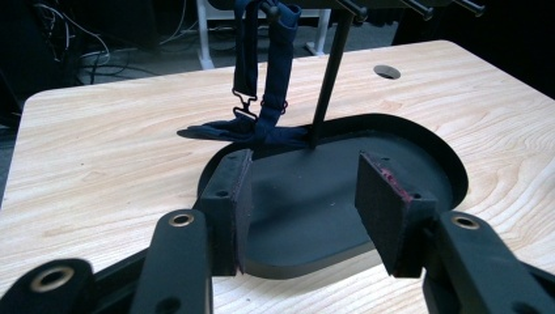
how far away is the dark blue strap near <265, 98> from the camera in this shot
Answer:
around 23.0 centimetres
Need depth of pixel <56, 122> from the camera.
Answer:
around 34.5 centimetres
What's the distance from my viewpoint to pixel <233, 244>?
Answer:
around 7.6 centimetres
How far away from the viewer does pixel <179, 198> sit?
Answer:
around 29.0 centimetres
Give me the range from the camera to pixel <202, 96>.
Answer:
around 41.0 centimetres
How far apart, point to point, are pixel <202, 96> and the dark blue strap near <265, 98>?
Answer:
around 21.0 centimetres
